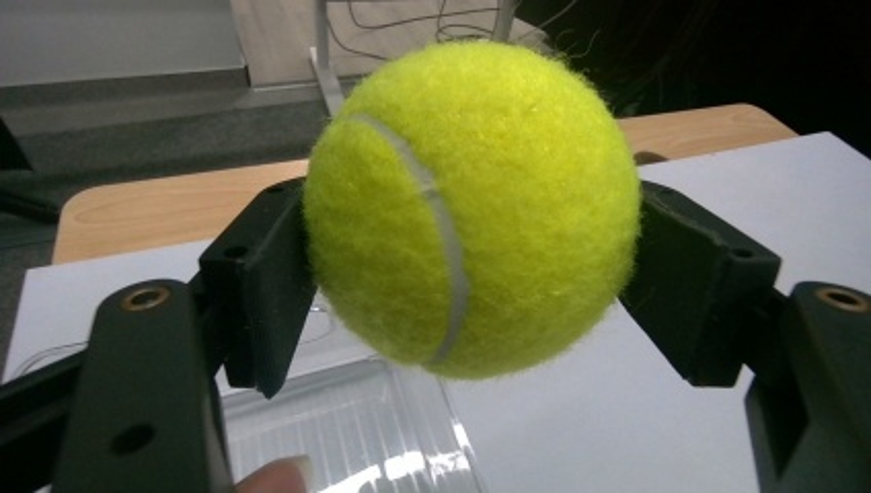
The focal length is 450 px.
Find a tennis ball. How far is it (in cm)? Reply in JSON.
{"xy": [473, 190], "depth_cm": 7.5}
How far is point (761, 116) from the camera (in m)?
0.598
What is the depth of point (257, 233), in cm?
8.3
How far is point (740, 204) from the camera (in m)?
0.424
